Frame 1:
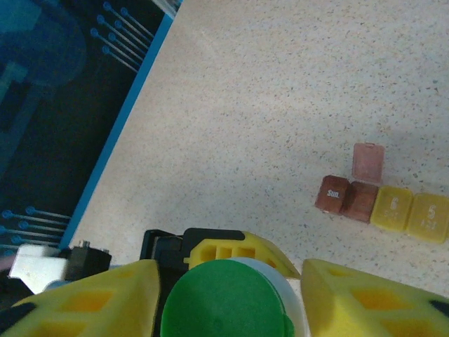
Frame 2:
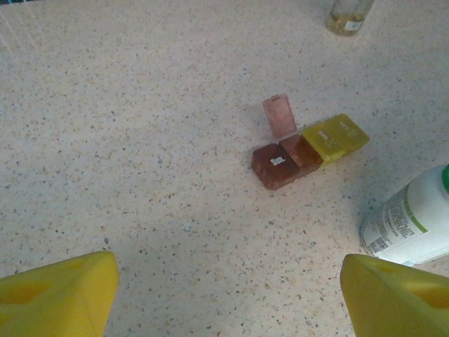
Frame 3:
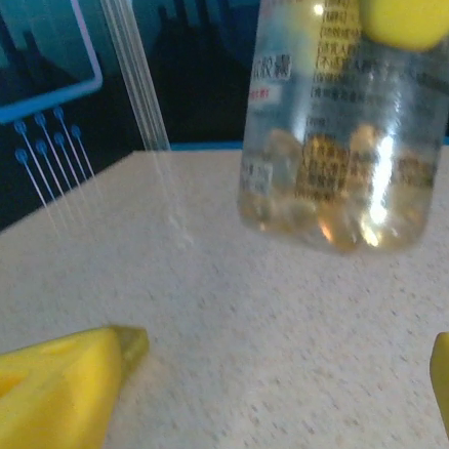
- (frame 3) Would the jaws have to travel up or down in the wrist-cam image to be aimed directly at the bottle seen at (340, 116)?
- Up
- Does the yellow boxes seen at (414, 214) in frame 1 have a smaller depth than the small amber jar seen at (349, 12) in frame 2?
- Yes
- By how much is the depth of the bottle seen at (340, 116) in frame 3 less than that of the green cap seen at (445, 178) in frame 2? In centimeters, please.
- 8.0 centimeters
